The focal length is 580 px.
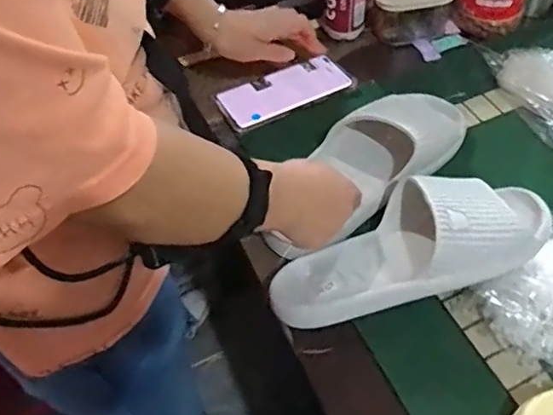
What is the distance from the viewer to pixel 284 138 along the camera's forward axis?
0.682 meters

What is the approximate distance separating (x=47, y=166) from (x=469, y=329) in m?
0.387

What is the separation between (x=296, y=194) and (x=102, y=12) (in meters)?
0.227

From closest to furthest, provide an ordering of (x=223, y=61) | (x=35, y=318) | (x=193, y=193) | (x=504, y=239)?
(x=193, y=193), (x=35, y=318), (x=504, y=239), (x=223, y=61)

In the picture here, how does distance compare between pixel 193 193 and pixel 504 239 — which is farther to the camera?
pixel 504 239

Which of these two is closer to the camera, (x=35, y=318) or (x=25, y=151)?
(x=25, y=151)

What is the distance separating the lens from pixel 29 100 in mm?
250

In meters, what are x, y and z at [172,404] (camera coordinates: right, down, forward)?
(-0.105, 0.199, 0.605)

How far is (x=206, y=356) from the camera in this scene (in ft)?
3.842

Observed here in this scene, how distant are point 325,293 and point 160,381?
189 mm

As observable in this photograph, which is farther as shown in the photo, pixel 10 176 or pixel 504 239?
pixel 504 239

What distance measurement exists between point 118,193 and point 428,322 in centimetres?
32.8

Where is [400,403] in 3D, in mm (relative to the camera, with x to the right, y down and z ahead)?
(105, 165, 495)

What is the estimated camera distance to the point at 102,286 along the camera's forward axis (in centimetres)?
43.8

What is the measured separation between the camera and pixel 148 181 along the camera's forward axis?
34.9 centimetres

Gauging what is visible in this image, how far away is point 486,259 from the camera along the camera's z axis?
488 millimetres

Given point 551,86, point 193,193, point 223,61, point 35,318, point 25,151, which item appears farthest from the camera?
point 223,61

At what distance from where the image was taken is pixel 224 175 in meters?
0.384

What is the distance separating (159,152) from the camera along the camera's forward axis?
1.133 feet

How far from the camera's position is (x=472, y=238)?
48.3 cm

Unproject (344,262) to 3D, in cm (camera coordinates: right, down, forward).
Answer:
(6.2, 5.0, 53.3)

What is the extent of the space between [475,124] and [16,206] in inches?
20.50

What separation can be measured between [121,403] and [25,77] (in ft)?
1.297
